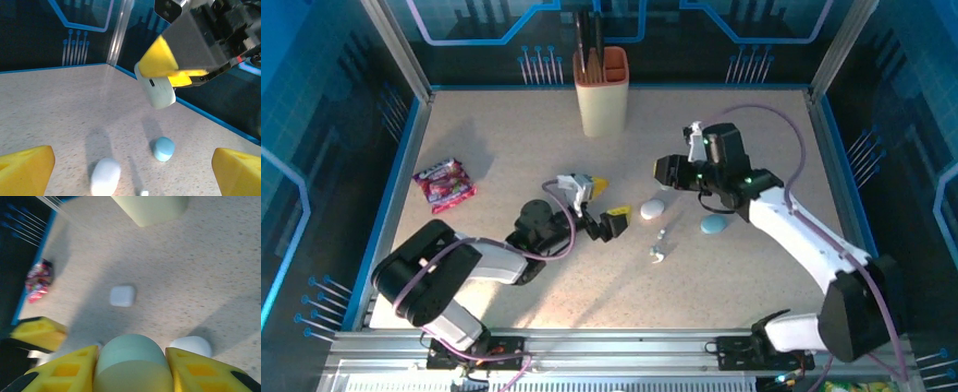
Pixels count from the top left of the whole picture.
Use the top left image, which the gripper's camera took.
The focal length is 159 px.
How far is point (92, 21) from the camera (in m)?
0.648
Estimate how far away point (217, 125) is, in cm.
56.3
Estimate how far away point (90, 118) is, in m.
0.384
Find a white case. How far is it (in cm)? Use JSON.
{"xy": [105, 175], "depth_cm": 23.5}
